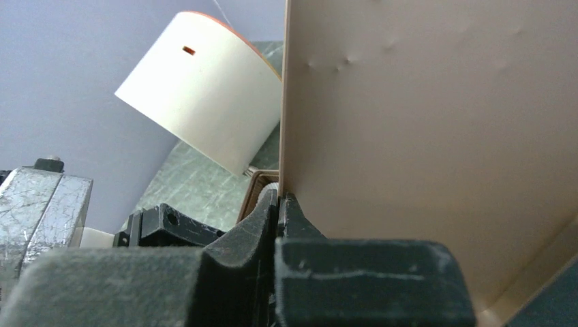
Report the depth value at the point at <307, 234>.
A. 227 mm
B. 90 mm
C. 143 mm
Answer: B
Judging from the image, how far is the point at <398, 172> from the point at <205, 216>?
A. 108 mm
B. 51 mm
C. 229 mm
D. 486 mm
Answer: D
Is the point at <542, 65> more in the foreground than the point at <250, 81>?
A. Yes
B. No
Answer: A
I'm trying to figure out how much farther back the point at <93, 63> is than the point at <398, 172>. Any idea?
A. 1602 mm
B. 660 mm
C. 424 mm
D. 1029 mm
Answer: C
What's the range from the camera to the point at <205, 216>?
A. 160 mm
B. 305 mm
C. 582 mm
Answer: C
How far is it from the point at <93, 63> over to the point at <250, 81>?
A. 382 mm
B. 235 mm
Answer: A
